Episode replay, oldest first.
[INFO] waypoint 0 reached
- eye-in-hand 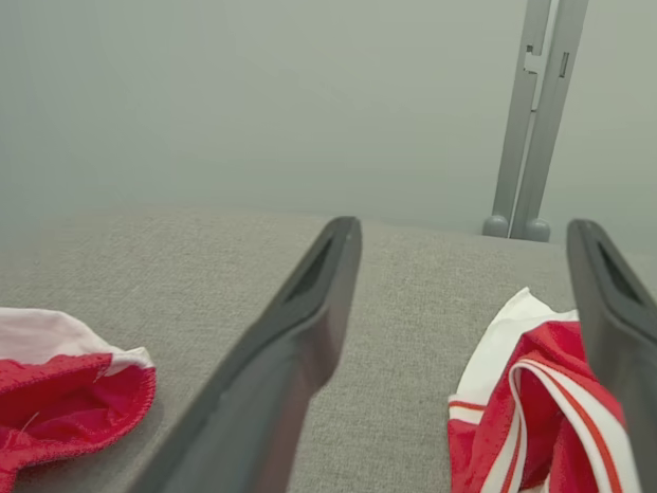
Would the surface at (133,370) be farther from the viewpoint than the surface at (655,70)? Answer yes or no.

No

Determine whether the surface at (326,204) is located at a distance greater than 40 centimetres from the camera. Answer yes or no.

Yes

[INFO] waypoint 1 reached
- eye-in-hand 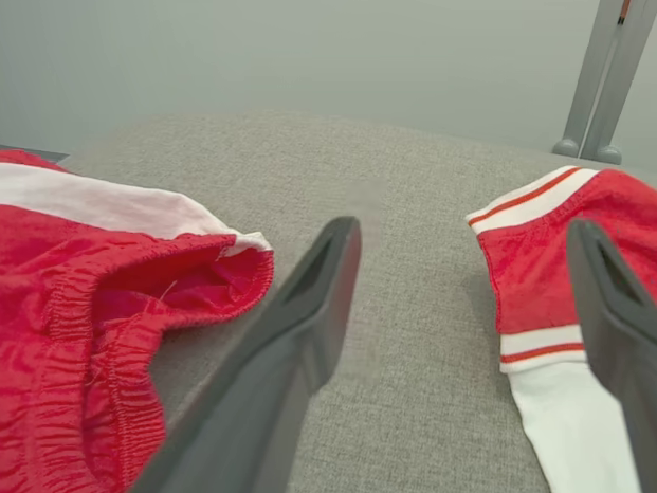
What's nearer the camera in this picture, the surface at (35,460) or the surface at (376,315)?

The surface at (35,460)

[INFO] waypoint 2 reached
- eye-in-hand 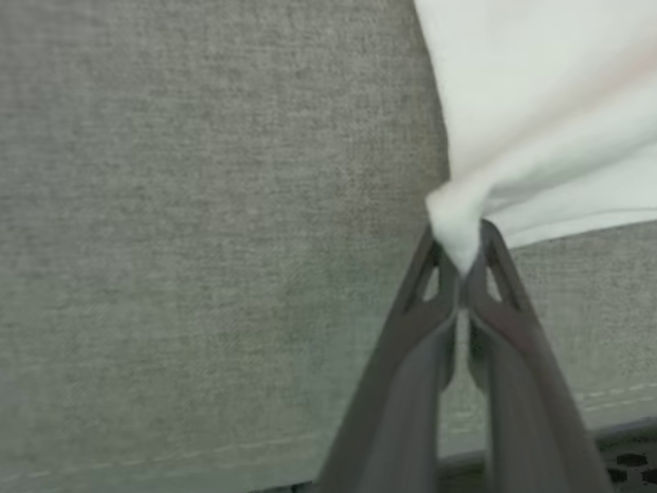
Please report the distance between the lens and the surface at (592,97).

10.6 centimetres

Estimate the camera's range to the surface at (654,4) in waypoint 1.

57.6 centimetres

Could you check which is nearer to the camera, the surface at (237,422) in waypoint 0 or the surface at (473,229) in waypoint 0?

The surface at (237,422) in waypoint 0

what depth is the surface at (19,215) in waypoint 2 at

11.4 centimetres

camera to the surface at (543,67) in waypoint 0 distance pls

65.4 centimetres

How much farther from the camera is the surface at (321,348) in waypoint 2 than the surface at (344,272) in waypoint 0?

2.9 centimetres

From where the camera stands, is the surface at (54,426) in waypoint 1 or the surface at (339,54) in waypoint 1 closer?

The surface at (54,426) in waypoint 1

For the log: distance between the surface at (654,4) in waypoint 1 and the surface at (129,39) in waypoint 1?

75.8 centimetres

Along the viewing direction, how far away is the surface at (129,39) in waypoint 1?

83.6 centimetres

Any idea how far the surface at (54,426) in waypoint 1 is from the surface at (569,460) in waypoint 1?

19.4 centimetres

